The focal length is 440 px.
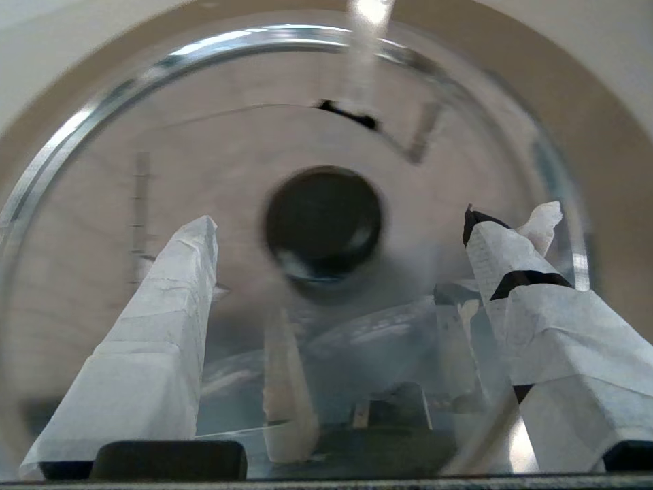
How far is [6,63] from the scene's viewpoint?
242 mm

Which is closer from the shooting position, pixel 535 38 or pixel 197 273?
pixel 197 273

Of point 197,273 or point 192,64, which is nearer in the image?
point 197,273

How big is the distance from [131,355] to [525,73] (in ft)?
0.64

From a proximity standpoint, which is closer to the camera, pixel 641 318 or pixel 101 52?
pixel 641 318

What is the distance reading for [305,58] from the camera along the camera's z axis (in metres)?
0.21

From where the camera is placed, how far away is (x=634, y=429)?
63 mm

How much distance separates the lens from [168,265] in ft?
0.33

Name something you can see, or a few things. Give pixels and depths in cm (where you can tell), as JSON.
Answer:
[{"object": "lid", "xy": [198, 157], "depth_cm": 19.8}, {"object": "black knob", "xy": [323, 224]}, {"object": "brownish flange", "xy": [639, 203], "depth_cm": 16.6}]

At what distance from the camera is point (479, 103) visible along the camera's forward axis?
18.6cm

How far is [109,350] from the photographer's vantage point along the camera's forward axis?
7.6 centimetres

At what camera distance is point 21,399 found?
0.16 m

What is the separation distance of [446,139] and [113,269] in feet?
0.50

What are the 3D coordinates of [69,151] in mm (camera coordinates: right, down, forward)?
(-122, -45, 203)

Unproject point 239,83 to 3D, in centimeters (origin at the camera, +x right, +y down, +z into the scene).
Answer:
(-4.2, -7.8, 21.0)

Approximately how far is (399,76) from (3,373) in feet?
0.69

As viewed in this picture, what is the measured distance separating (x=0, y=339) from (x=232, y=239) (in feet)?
0.35

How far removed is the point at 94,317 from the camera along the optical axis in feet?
0.57
